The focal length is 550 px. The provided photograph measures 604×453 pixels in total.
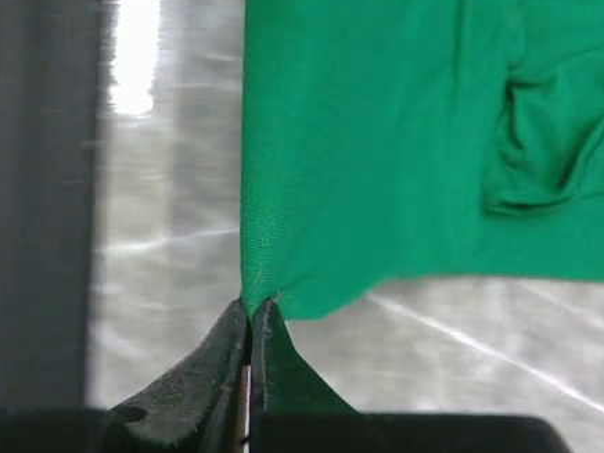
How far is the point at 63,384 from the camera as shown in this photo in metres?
0.267

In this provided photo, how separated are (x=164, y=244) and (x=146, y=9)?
114 millimetres

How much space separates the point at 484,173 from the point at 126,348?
201 mm

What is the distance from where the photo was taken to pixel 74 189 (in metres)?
0.261

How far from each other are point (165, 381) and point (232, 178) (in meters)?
0.189

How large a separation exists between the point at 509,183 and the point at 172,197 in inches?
6.63

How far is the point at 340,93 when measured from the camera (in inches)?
9.92

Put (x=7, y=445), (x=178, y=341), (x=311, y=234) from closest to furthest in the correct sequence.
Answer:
(x=7, y=445), (x=311, y=234), (x=178, y=341)

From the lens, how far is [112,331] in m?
0.270

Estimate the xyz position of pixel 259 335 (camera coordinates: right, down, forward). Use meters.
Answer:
(-0.009, 0.023, 0.114)

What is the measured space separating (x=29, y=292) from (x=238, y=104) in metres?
0.140

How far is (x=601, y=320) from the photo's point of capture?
30.0cm

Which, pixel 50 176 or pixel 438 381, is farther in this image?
pixel 438 381

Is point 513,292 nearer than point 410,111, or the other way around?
point 410,111

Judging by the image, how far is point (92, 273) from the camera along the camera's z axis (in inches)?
10.47

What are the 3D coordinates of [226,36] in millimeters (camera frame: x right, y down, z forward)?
(-37, -92, 266)

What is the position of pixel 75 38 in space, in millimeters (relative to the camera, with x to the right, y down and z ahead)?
(-108, -90, 256)

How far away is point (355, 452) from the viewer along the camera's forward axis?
0.032 meters

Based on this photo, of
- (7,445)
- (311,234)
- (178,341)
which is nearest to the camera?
(7,445)

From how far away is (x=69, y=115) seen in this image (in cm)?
25.8

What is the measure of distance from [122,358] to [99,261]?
0.051 meters

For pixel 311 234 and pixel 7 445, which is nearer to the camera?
pixel 7 445

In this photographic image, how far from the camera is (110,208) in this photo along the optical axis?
265 millimetres
